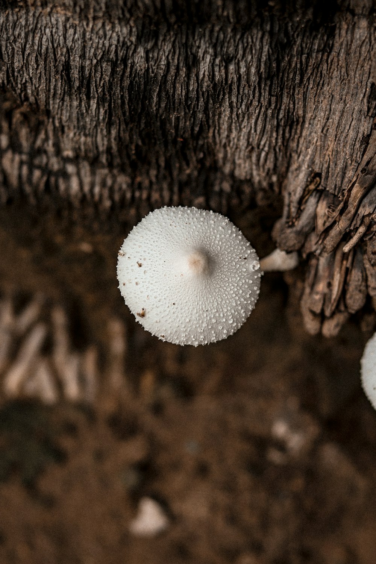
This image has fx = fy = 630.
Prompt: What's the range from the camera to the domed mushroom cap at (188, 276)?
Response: 20.5cm or so.

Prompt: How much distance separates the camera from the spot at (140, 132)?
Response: 23.6cm, roughly.

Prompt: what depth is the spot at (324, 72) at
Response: Close to 21.3cm.

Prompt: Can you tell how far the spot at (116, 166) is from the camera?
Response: That's 25.0cm.

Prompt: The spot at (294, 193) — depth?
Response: Its depth is about 24.0cm.

